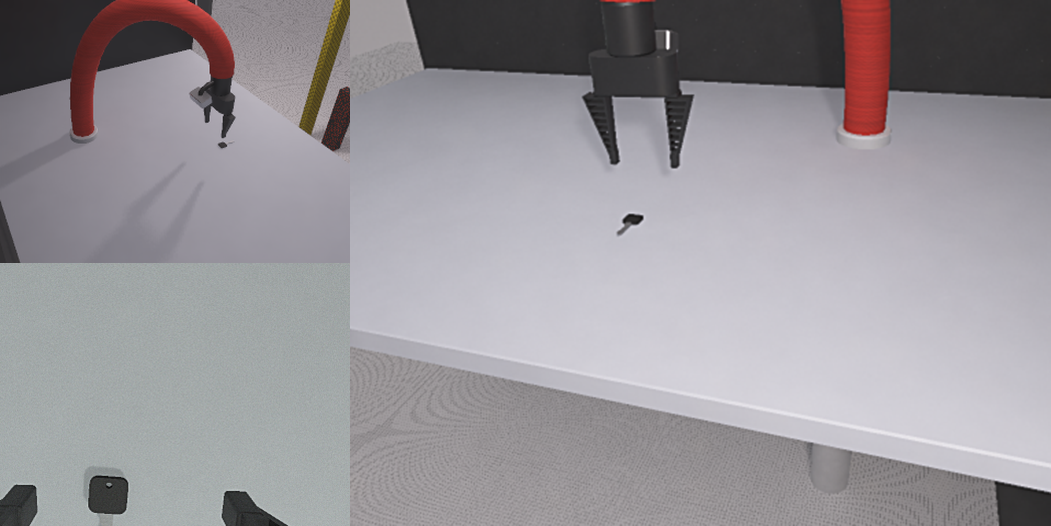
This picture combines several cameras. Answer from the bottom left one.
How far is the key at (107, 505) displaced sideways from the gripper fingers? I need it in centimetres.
For the key at (107, 505): 1.5 cm left.
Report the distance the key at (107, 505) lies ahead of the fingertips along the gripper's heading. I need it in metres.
Estimated 0.066 m.
